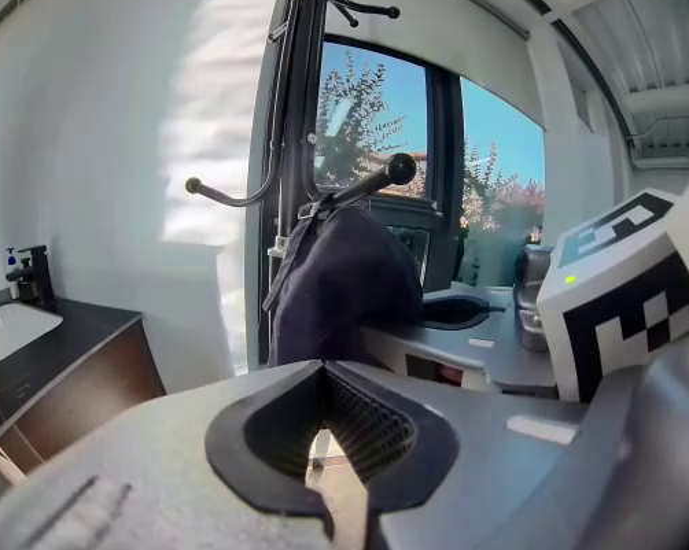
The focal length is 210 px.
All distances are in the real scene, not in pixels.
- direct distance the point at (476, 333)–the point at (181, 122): 633 mm
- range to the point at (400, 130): 753 mm
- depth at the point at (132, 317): 373 mm
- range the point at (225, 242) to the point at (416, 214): 721 mm
